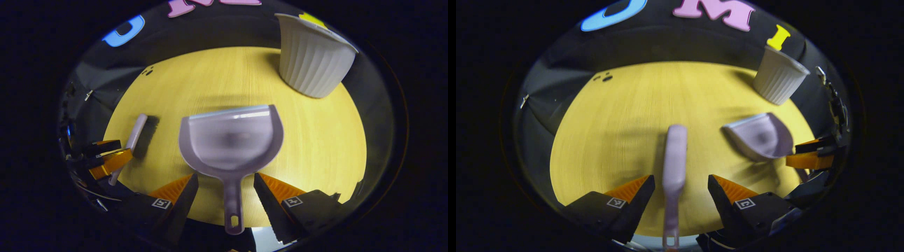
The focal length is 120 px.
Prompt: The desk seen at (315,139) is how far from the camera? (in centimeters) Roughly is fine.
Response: It's about 19 cm away.

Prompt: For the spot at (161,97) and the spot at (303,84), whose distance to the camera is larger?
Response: My answer is the spot at (161,97).

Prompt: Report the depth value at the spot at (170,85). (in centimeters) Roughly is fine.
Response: Roughly 32 cm.

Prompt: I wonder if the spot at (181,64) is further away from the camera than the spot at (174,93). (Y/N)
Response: Y.

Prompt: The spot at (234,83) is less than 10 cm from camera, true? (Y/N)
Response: N.

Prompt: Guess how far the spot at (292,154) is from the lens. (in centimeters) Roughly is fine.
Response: I'd say 19 cm.

